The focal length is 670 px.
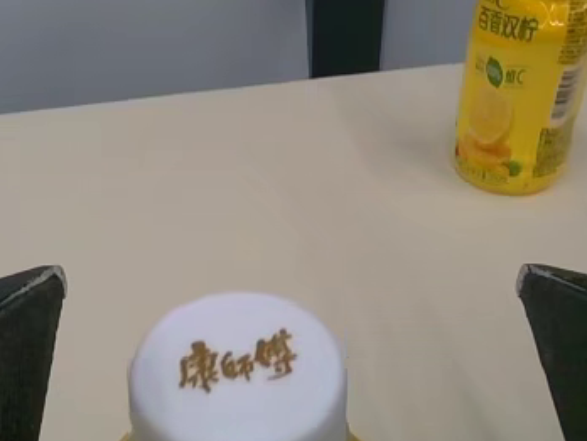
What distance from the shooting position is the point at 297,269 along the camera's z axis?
0.326 m

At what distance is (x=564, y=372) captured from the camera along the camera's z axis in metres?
0.092

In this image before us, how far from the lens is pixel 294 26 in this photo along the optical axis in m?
0.641

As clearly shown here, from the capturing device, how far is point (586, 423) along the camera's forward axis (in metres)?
0.087

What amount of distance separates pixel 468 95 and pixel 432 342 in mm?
143

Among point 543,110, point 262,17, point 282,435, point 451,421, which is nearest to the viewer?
point 282,435

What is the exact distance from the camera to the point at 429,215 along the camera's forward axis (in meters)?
0.362

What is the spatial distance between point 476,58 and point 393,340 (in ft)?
0.509

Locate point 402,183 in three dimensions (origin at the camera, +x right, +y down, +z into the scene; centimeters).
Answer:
(6.2, -2.1, 38.6)

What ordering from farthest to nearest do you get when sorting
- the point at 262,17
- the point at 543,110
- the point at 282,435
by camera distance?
the point at 262,17 → the point at 543,110 → the point at 282,435

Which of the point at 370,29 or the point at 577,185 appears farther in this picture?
the point at 370,29

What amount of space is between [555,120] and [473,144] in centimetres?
4.3

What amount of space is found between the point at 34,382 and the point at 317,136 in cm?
35.4

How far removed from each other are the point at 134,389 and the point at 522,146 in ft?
1.020

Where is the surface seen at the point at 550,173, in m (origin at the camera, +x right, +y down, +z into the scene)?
(0.138, -0.025, 0.369)

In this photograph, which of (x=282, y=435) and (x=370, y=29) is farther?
(x=370, y=29)

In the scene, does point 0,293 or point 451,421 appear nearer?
point 0,293

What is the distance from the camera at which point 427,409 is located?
0.258 m

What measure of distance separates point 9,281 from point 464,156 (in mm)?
321

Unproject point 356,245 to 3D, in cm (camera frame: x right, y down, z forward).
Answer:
(3.2, 1.3, 34.1)

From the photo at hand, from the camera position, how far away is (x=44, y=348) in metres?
0.093

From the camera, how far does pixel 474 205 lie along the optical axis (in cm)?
36.9

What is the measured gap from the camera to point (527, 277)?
106 mm
